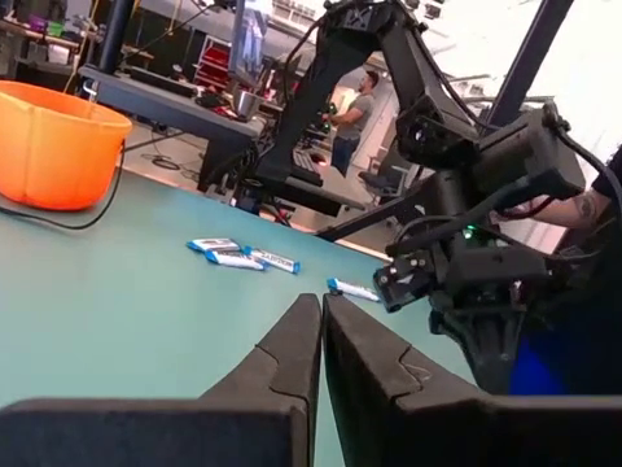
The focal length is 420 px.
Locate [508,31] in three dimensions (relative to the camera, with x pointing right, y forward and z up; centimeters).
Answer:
(210.7, 462.4, 216.0)

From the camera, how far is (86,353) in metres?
0.339

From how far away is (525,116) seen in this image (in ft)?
1.168

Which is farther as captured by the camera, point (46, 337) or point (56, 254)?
point (56, 254)

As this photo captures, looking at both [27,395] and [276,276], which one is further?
[276,276]

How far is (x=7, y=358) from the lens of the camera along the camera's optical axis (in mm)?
301

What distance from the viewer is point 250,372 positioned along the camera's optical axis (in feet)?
0.211

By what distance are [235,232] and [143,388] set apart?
42.5 centimetres

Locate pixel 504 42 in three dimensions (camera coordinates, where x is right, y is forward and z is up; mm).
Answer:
(2086, 4669, 2069)

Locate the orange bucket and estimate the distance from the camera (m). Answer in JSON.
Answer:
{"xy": [51, 144], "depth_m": 0.489}

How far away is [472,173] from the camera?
38.5 centimetres

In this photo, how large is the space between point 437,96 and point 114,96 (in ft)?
3.059

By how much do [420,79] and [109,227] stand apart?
44.2cm

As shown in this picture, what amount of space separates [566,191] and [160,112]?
0.970 metres

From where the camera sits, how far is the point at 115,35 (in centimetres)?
103.3

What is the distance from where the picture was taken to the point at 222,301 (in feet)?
1.664

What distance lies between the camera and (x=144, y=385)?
1.091 feet

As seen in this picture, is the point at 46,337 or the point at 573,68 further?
the point at 573,68
